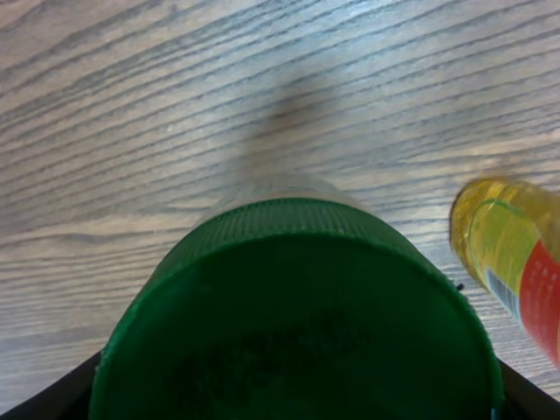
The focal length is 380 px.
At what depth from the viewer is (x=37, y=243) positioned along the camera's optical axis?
9.61 inches

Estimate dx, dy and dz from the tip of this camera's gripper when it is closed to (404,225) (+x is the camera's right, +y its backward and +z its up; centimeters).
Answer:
(7.1, -12.7, 2.5)

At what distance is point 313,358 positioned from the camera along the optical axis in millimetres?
62

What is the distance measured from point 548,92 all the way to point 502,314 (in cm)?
13.7

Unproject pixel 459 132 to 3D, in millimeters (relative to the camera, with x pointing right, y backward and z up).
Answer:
(99, -204, 43)

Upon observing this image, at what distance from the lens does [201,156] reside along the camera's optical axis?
0.719 ft

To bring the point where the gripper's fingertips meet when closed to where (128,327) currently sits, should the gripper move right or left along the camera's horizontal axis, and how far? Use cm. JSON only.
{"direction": "left", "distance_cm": 2.7}

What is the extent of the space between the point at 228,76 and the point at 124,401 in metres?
0.175

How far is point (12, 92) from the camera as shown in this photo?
0.216 m

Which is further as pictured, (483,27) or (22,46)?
(22,46)

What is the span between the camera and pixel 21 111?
0.219 metres

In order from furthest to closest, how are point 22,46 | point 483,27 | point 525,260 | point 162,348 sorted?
point 22,46
point 483,27
point 525,260
point 162,348

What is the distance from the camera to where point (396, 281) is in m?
0.060

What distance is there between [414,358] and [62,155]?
0.228 metres

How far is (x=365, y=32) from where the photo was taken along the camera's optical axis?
0.193 metres

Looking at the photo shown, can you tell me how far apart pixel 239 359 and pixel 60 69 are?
0.212 m

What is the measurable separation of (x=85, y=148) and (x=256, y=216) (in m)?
0.191

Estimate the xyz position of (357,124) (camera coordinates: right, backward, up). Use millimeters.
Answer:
(43, -207, 47)

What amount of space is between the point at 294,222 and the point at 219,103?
16.3 cm

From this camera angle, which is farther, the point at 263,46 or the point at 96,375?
the point at 263,46

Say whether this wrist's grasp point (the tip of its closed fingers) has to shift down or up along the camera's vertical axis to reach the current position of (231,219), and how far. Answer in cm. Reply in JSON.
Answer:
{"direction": "up", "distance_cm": 3.2}

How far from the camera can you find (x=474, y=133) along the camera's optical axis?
204 mm

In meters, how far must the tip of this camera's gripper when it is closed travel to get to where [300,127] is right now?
0.140

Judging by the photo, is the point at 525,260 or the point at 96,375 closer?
the point at 96,375

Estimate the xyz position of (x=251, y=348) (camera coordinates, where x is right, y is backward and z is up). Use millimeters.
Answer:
(-5, -62, -22)

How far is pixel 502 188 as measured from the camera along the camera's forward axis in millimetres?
184

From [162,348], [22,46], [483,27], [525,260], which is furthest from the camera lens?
[22,46]
